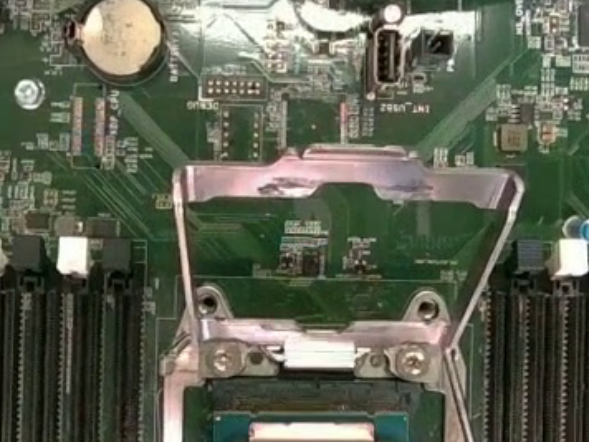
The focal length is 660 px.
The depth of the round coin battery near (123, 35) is 16 cm.
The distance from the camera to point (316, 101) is 17 cm.
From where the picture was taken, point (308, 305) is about 17 cm away.
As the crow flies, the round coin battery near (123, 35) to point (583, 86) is 12 cm.
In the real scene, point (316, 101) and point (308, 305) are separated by 5 cm, point to point.
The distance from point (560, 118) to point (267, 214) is 8 cm.
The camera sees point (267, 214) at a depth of 17 cm.
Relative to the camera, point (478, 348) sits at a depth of 17 cm.
